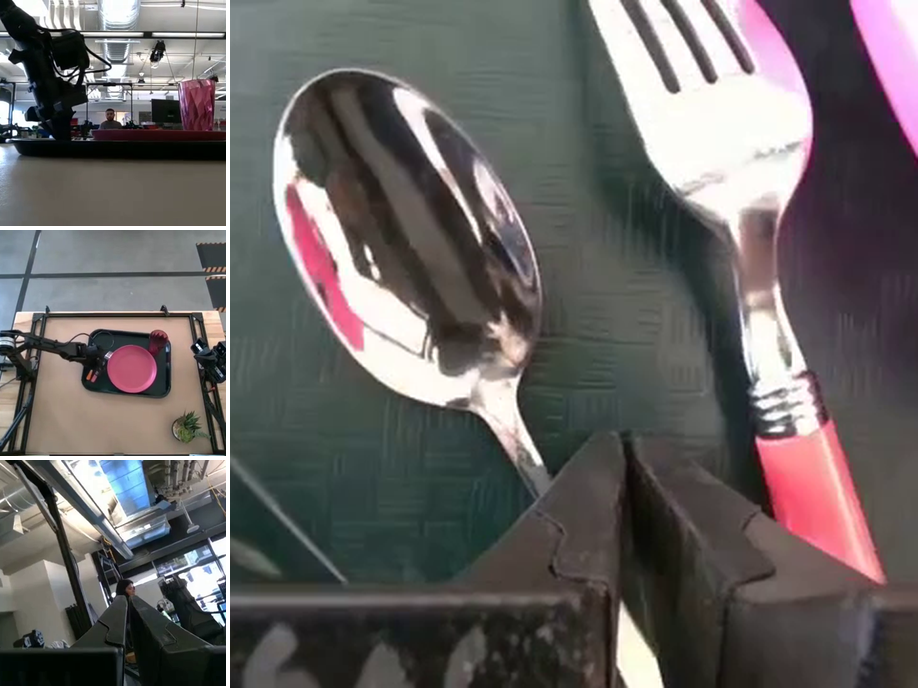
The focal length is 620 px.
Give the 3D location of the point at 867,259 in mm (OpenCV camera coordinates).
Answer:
(53, -15, 112)

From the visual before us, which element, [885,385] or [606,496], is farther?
[885,385]

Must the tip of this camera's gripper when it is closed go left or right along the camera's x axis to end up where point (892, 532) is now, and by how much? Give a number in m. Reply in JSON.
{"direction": "right", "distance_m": 0.049}

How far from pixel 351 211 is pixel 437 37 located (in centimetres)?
3.4

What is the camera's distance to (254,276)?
0.101m

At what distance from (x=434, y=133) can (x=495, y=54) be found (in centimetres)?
1.9

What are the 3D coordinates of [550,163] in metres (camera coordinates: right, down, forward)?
(-0.004, -0.031, 0.105)

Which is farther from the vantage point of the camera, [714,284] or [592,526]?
[714,284]

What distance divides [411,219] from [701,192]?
0.151 ft

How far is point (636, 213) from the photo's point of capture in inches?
4.19

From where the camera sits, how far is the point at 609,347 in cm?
10.5

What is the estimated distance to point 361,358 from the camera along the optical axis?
0.323 feet

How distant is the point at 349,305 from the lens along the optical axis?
0.098m

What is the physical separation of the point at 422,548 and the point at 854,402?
0.080 metres

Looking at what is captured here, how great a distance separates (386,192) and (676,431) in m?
0.062

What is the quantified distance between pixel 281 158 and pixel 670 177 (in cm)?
6.3

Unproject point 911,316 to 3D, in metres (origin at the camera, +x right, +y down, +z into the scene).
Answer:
(0.061, -0.005, 0.113)

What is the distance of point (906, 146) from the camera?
113 millimetres

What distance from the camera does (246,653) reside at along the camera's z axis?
3.5 centimetres

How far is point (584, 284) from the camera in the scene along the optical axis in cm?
10.5

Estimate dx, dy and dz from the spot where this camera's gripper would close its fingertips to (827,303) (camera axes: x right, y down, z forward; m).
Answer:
(0.036, -0.027, 0.001)

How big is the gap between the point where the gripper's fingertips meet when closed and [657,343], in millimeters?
21

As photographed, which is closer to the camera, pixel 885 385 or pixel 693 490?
pixel 693 490

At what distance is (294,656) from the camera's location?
0.116 feet
